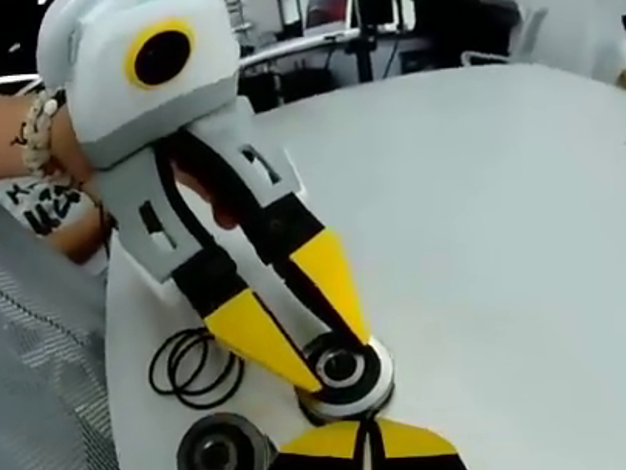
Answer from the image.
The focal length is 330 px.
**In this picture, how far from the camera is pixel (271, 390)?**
About 14 cm

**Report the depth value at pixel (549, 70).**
About 70 cm

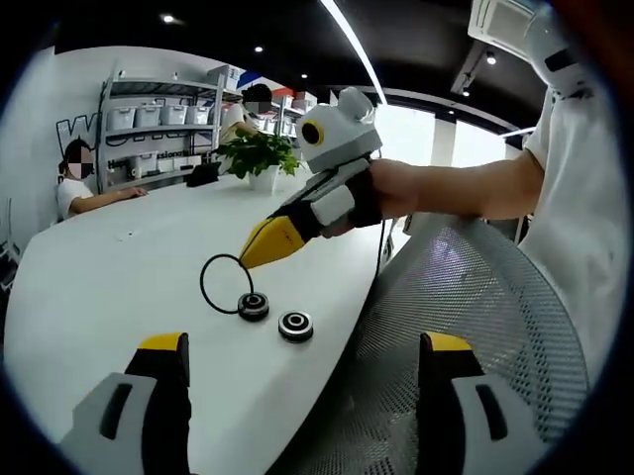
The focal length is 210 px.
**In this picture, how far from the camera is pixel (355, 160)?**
About 18 cm

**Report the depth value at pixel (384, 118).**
About 479 cm

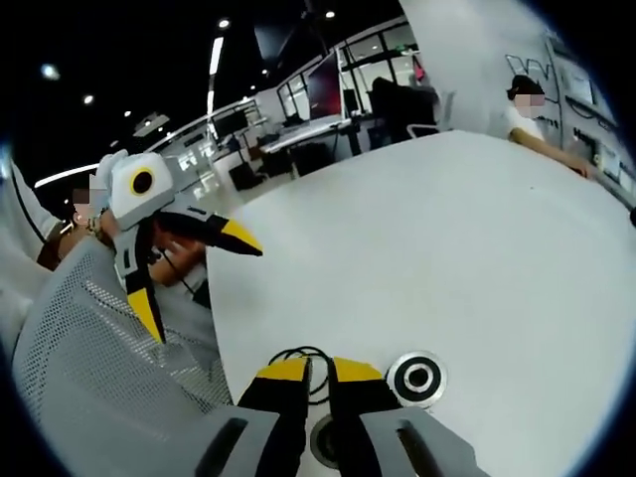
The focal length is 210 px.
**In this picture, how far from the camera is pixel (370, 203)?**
About 33 cm

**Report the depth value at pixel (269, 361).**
About 16 cm

